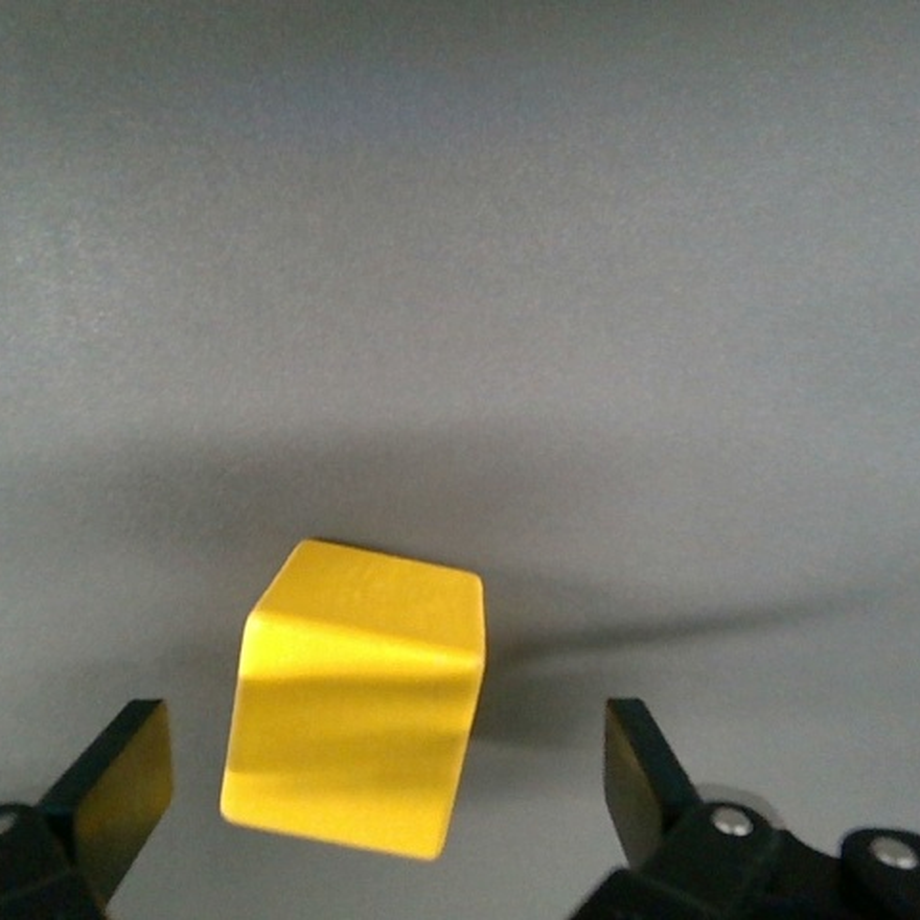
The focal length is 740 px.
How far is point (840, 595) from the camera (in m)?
0.189
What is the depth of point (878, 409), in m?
0.180
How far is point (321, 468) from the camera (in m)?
0.190
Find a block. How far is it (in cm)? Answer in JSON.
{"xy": [363, 646], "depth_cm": 14.4}
